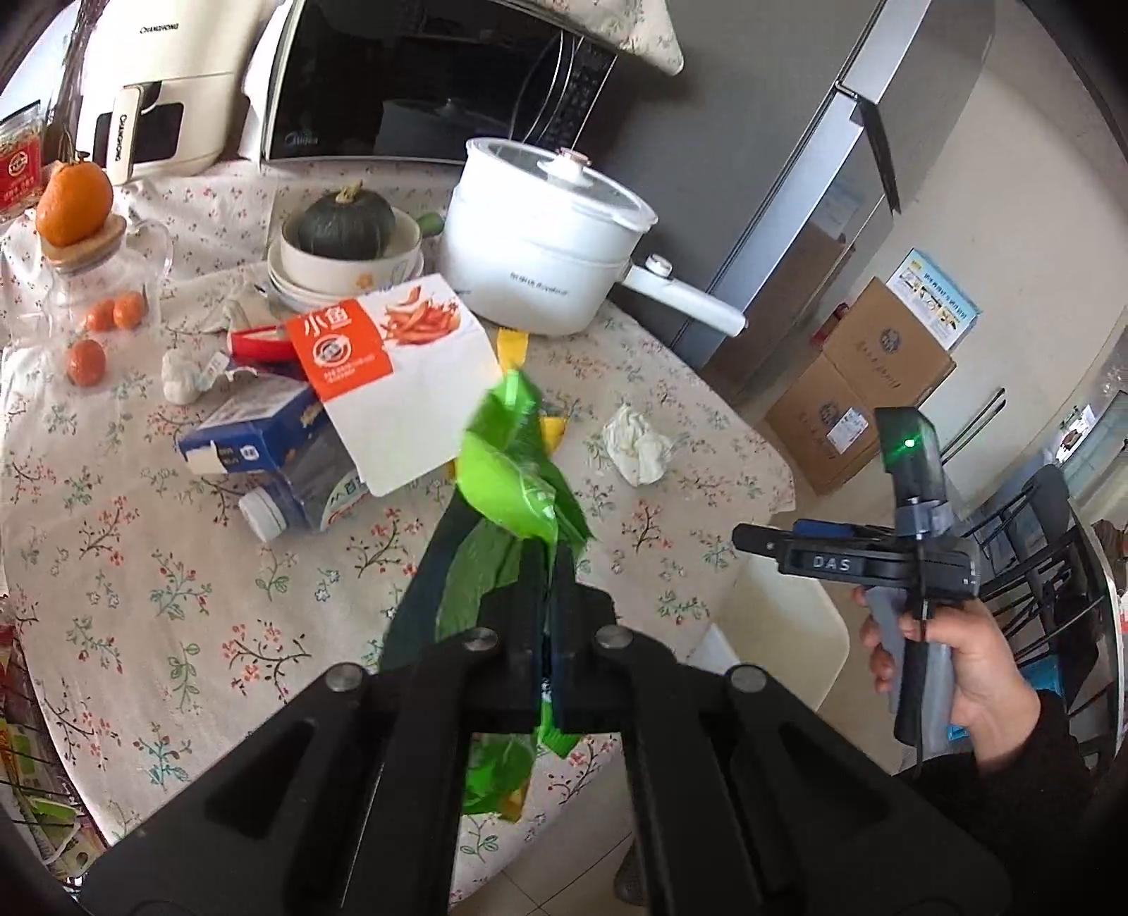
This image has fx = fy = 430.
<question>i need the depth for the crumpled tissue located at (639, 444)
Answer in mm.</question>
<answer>369 millimetres from the camera.</answer>
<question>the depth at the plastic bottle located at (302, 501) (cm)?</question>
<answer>Approximately 21.9 centimetres.</answer>
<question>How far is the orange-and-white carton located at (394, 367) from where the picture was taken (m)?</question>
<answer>That's 0.257 metres.</answer>
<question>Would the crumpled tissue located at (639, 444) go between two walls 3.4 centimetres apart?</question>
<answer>no</answer>
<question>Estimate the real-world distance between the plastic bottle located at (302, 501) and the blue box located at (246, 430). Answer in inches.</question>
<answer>2.1 inches or so.</answer>
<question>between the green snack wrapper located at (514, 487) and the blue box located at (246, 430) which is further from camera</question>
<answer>The more distant is the blue box.</answer>
